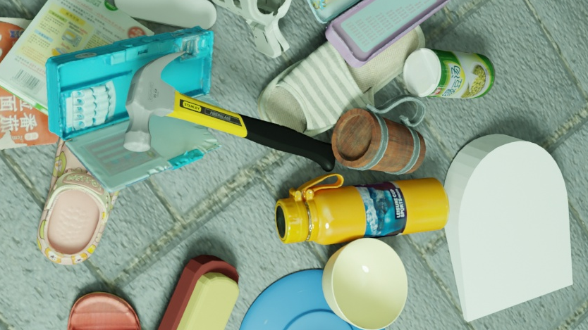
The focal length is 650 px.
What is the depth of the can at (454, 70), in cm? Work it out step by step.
Edges: (402, 71), (494, 75)
Real span parallel to the image plane ≈ 13.0 cm
Span in pixels = sqrt((494 - 402)^2 + (75 - 71)^2) = 92 px
Depth = focal length * real span / span in pixels = 650 * 13.0 / 92 = 91.8 cm
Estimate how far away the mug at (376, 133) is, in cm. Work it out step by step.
Edges: (331, 139), (424, 140)
Real span parallel to the image plane ≈ 12.7 cm
Span in pixels = sqrt((424 - 331)^2 + (140 - 139)^2) = 93 px
Depth = focal length * real span / span in pixels = 650 * 12.7 / 93 = 88.8 cm
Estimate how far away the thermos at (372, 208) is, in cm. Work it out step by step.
Edges: (274, 216), (446, 194)
Real span parallel to the image plane ≈ 24.0 cm
Span in pixels = sqrt((446 - 274)^2 + (216 - 194)^2) = 173 px
Depth = focal length * real span / span in pixels = 650 * 24.0 / 173 = 90.2 cm
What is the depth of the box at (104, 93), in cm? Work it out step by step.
Edges: (47, 92), (210, 92)
Real span parallel to the image plane ≈ 19.4 cm
Span in pixels = 210 - 47 = 163 px
Depth = focal length * real span / span in pixels = 650 * 19.4 / 163 = 77.4 cm
